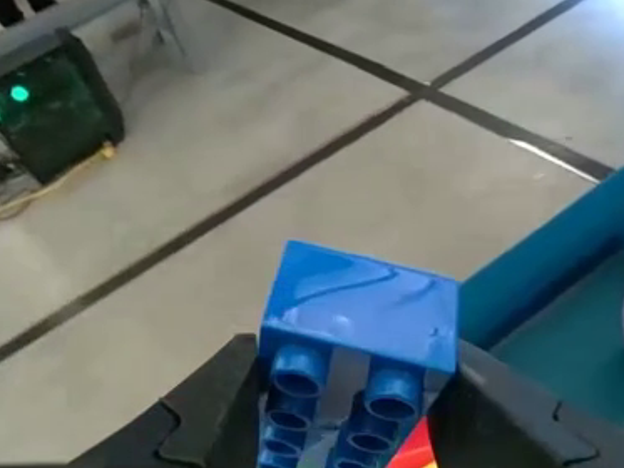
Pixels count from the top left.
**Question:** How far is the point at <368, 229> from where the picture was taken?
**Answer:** approx. 1.732 m

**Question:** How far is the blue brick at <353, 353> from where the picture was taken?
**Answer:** approx. 0.086 m

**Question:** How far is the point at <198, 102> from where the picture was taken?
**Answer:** approx. 2.672 m

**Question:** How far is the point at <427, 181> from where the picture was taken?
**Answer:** approx. 1.823 m

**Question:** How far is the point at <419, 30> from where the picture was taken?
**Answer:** approx. 2.592 m

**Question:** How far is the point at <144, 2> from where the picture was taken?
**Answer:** approx. 3.023 m

